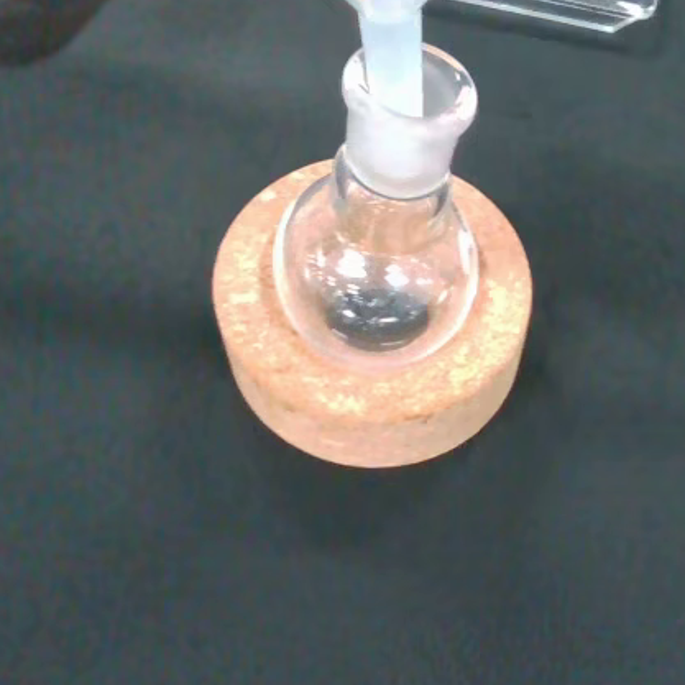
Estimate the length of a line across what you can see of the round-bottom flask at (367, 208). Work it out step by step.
Real size ≈ 3.8 cm
Edges: (288, 210), (454, 207)
Size in the image = √((454 − 288)² + (210 − 207)²) = 166 px
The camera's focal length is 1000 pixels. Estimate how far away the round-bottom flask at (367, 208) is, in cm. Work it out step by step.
Depth = focal length × real size / size in the image = 1000 × 3.8 / 166 = 22.9 cm
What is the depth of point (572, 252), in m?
0.288
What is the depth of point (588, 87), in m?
0.318
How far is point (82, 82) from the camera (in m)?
0.295
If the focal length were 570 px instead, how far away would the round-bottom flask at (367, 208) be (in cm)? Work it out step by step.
Depth = focal length × real size / size in the image = 570 × 3.8 / 166 = 13.0 cm
